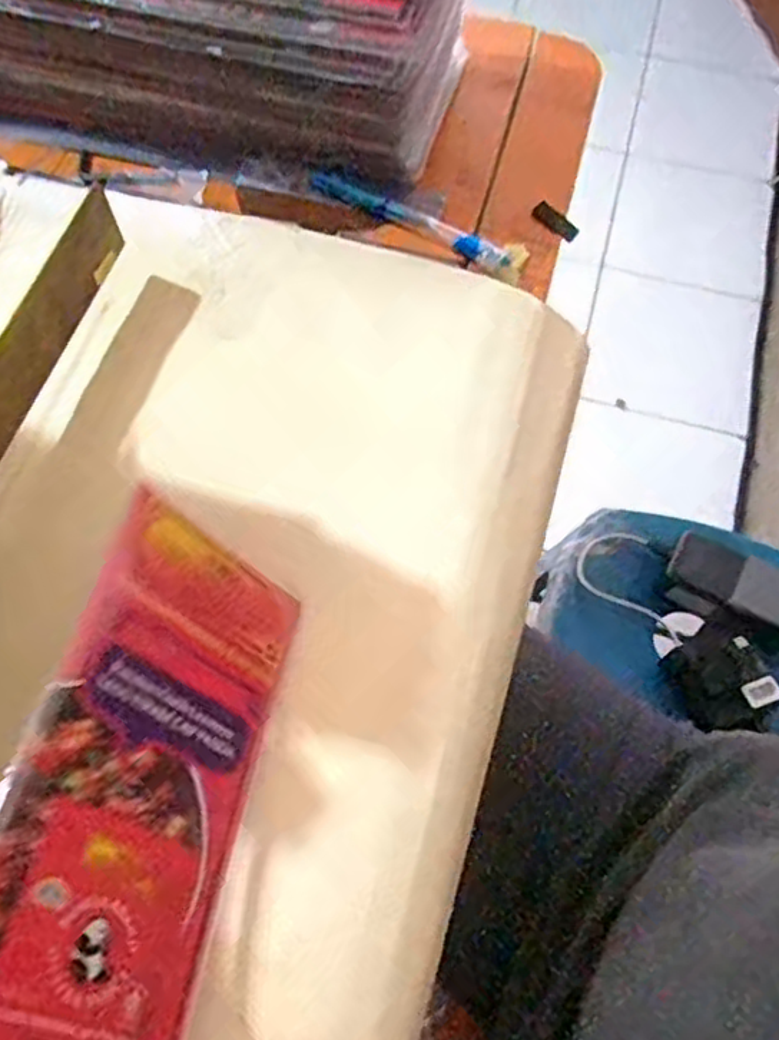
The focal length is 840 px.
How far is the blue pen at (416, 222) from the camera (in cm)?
49.6
